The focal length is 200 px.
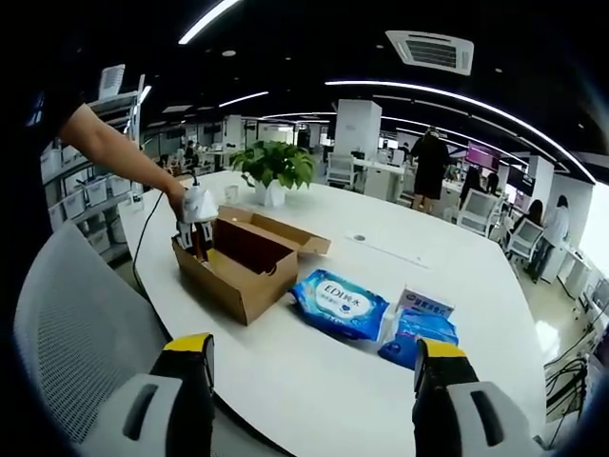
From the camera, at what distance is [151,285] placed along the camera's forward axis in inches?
14.90

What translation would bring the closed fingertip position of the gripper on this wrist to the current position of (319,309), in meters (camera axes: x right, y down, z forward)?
(0.000, 0.062, 0.219)

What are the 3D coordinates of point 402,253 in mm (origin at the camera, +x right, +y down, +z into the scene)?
(288, 30, 608)

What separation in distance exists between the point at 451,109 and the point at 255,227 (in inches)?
222.17

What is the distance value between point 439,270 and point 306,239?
41.9 centimetres

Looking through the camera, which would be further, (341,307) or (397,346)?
(341,307)

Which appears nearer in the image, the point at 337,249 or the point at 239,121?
the point at 337,249

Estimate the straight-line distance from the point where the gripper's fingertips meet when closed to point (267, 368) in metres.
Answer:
0.211

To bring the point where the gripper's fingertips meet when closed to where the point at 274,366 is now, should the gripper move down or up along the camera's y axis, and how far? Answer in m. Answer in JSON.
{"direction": "down", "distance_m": 0.136}

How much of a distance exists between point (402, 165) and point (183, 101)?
6527 millimetres

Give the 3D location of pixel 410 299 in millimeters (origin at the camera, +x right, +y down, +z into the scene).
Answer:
(193, 109, 356)

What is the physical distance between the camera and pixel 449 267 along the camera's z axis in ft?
1.817

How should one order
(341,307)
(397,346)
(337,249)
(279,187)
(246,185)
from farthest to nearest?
1. (246,185)
2. (279,187)
3. (337,249)
4. (341,307)
5. (397,346)

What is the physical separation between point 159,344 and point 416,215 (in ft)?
3.800

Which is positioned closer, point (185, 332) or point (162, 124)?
point (185, 332)

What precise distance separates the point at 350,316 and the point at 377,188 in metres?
3.157

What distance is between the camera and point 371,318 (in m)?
0.331

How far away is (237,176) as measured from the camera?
155.4cm

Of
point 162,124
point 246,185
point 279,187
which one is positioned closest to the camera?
point 279,187

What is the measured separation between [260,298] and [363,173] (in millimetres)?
3569

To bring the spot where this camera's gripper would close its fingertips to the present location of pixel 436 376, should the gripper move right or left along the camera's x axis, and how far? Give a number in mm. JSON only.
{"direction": "right", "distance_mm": 43}

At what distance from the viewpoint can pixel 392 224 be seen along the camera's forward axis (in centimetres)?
83.0

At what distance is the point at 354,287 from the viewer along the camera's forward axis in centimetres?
39.6

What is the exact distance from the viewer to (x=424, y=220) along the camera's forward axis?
92.7 cm

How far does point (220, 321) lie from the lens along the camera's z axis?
0.334 m

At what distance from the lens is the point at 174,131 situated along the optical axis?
4.397 metres

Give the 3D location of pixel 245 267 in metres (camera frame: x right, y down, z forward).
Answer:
(-0.169, 0.057, 0.485)
